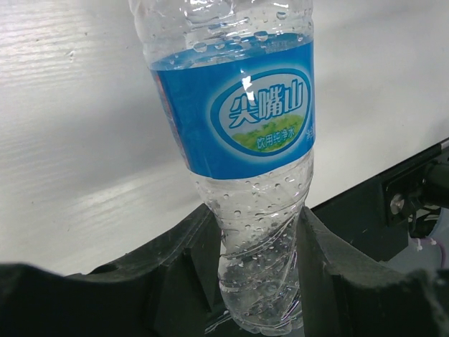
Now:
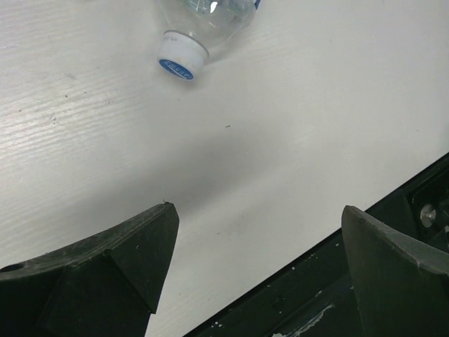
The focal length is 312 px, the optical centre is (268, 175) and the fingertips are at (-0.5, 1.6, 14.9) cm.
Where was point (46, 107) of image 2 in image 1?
[65, 42]
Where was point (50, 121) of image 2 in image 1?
[67, 56]
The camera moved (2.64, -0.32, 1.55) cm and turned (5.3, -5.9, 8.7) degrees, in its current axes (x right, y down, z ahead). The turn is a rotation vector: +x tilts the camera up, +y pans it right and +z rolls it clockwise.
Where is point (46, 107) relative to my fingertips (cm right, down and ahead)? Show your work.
Same point in image 1: (65, 42)
Lens distortion: small
Without the rotation = (65, 42) rotated by (-5.3, 5.9, -8.7) degrees = (99, 108)
Parallax in x = 99 - 46 = 53 px
Pixels from centre = 99 - 268 = -169 px
Depth = (focal length * move right - pixels from centre * move ahead) / parallax = (312 * 2.64 - (-169) * 1.55) / 53 = (823.68 - (-261.95)) / 53 = 1085.63 / 53 = 20.5 cm
Right of the camera = (x - centre x) * depth / focal length = (46 - 268) * 20.5 / 312 = -14.6 cm
Down from the camera = (y - centre y) * depth / focal length = (107 - 175) * 20.5 / 312 = -4.5 cm
Offset = (right, down, depth) - fingertips = (-14.6, -4.5, 20.5) - (-0.5, 1.6, 14.9) = (-14.1, -6.1, 5.6) cm
Between the fingers? no
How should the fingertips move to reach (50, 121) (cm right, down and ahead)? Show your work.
Same point in image 1: (67, 56)
Lens distortion: small
Without the rotation = (67, 56) rotated by (-5.3, 5.9, -8.7) degrees = (102, 120)
Parallax in x = 102 - 50 = 52 px
Pixels from centre = 102 - 268 = -166 px
Depth = (focal length * move right - pixels from centre * move ahead) / parallax = (312 * 2.64 - (-166) * 1.55) / 52 = (823.68 - (-257.3)) / 52 = 1080.98 / 52 = 20.8 cm
Right of the camera ≈ -14.7 cm
Down from the camera ≈ -3.7 cm
Offset = (right, down, depth) - fingertips = (-14.7, -3.7, 20.8) - (-0.5, 1.6, 14.9) = (-14.2, -5.3, 5.9) cm
Between the fingers? no
